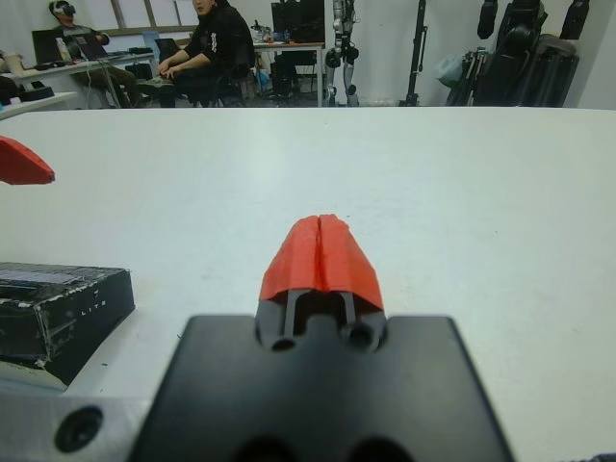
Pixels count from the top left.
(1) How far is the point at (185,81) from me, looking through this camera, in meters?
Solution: 2.012 meters
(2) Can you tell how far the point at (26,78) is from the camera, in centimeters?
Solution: 152.9 centimeters
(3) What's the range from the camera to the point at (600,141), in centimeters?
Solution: 36.6 centimeters
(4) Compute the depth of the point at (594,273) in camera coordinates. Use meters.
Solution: 0.176 meters
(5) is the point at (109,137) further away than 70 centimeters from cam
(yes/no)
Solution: No
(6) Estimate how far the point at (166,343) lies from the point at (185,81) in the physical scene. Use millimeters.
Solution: 2392 millimeters
